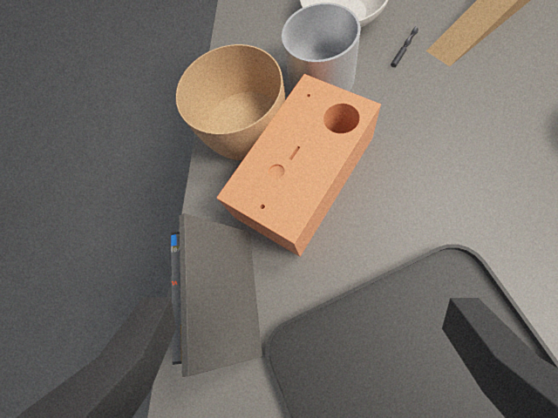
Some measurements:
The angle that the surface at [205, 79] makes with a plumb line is 5°.
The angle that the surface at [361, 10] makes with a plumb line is 88°.
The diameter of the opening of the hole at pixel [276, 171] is 1.9 centimetres.
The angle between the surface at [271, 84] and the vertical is 9°.
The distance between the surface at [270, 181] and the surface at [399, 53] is 30.1 centimetres.
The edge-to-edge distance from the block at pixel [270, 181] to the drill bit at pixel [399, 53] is 12.3 centimetres.
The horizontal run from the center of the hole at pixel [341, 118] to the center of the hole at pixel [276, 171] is 10.1 centimetres.
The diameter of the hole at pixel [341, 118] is 4.3 centimetres.
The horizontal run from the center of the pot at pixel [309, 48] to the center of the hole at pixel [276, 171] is 20.3 centimetres.
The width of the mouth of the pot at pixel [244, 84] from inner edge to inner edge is 13.6 centimetres.
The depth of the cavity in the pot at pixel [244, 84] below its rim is 8.0 centimetres.
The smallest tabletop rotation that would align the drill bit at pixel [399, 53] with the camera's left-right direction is 57°.
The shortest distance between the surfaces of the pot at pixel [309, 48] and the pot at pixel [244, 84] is 2.2 centimetres.
